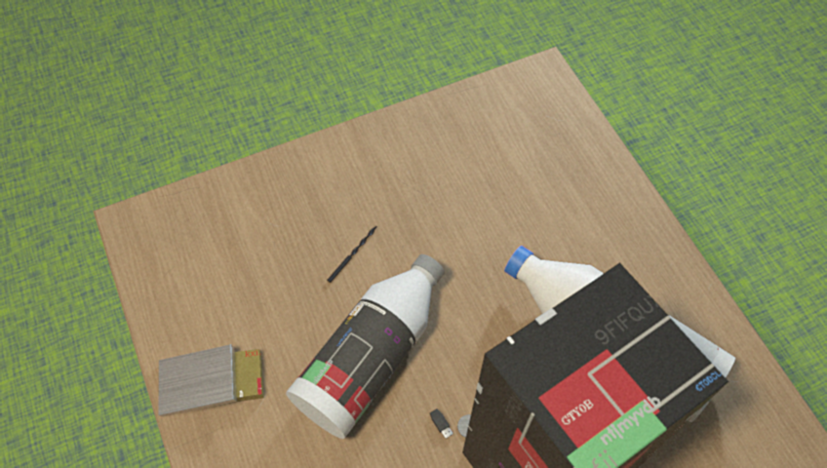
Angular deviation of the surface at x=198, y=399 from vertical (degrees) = 78°
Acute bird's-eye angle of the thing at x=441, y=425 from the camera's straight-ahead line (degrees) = 32°
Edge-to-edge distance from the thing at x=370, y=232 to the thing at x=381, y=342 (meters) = 0.051 meters
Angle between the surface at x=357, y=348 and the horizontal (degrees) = 3°
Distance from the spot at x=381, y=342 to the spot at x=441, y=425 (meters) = 0.095 meters
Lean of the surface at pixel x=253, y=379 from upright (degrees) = 90°
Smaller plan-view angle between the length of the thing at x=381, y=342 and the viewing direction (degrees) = 35°
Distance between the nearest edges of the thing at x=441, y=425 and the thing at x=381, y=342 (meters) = 0.048 meters
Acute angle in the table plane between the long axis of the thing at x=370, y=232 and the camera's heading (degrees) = 36°
